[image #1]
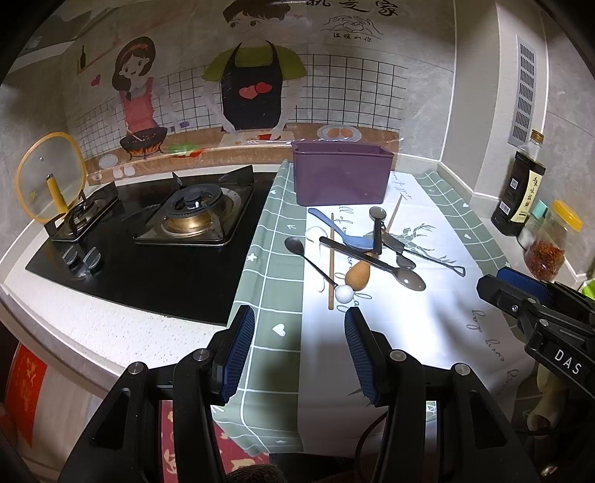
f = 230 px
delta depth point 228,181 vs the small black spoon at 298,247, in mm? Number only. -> 94
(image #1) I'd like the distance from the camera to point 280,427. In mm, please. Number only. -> 155
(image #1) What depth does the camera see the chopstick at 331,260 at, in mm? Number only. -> 318
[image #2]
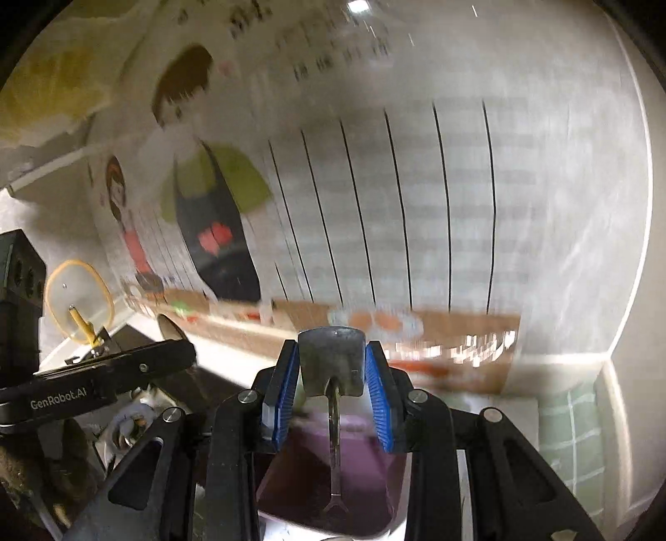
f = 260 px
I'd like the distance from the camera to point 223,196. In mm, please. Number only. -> 295
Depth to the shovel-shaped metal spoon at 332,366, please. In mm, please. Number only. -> 117
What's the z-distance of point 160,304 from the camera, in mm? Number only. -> 593
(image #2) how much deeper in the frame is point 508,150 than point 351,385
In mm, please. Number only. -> 28
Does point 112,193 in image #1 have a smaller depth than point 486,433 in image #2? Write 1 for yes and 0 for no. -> 0
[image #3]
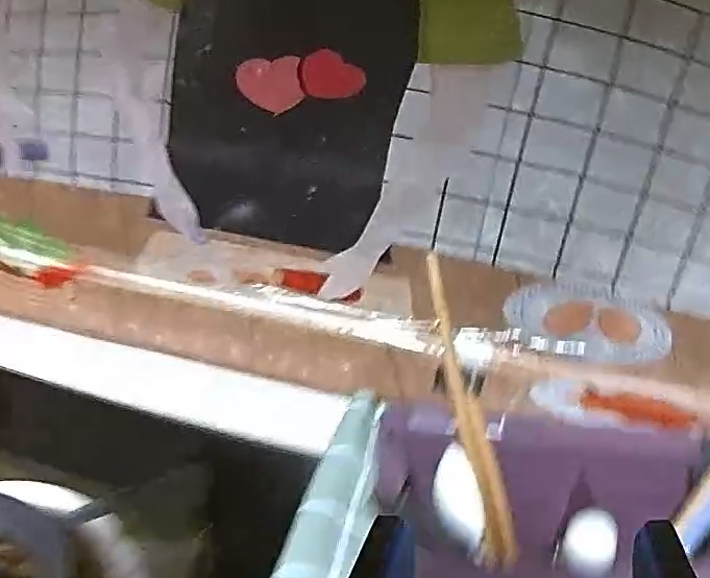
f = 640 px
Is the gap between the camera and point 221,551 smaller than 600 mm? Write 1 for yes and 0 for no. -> 1
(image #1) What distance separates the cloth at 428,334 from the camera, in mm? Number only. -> 223
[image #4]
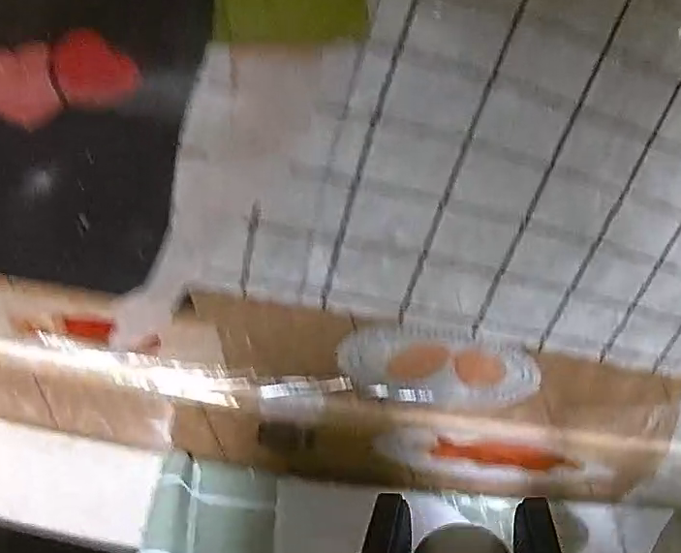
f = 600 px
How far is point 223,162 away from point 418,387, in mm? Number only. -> 165
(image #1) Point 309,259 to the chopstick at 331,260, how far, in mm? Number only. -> 31
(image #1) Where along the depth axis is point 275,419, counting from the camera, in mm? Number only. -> 160
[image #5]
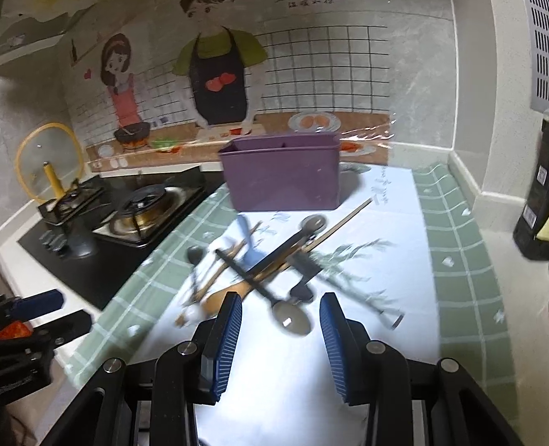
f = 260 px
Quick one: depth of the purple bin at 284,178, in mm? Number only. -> 383
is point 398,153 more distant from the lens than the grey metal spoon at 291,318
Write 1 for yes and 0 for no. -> 1
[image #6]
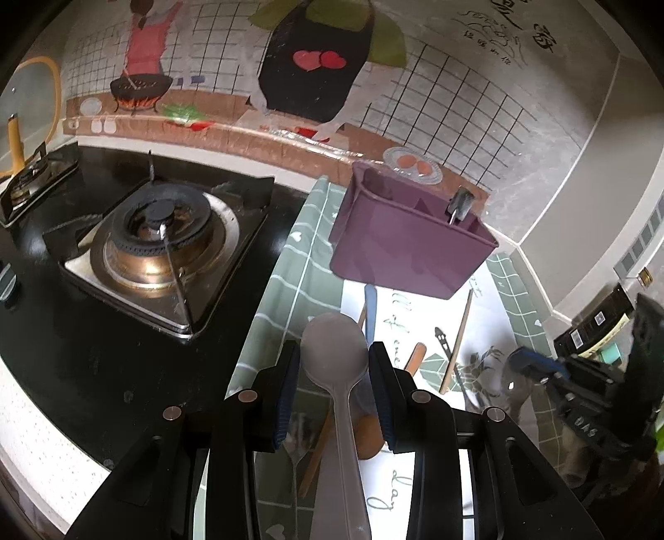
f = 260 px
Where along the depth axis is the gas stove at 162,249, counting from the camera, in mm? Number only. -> 191
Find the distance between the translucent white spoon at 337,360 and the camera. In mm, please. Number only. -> 125
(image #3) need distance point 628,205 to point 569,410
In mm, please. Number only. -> 149
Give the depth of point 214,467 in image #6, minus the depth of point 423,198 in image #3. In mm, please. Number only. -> -361
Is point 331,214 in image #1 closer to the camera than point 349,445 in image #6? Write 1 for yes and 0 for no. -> 0
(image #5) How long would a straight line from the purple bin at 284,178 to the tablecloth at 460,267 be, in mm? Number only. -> 280
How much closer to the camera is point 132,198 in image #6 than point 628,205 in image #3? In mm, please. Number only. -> 157
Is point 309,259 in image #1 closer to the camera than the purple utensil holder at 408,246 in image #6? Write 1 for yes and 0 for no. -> 0
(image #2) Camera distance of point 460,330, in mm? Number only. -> 243
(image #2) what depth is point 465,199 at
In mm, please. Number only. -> 182
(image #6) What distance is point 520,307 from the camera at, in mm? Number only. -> 387
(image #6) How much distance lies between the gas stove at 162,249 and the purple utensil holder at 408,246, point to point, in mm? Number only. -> 240
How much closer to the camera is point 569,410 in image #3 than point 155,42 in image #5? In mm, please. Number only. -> 104
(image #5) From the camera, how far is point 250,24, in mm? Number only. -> 441
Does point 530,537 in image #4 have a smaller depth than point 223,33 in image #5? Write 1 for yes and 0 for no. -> 1
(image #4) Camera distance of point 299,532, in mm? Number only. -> 315
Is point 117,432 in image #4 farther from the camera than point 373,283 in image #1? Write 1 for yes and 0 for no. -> 1
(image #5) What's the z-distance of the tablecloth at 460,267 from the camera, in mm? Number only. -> 252
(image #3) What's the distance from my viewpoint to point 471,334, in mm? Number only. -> 432
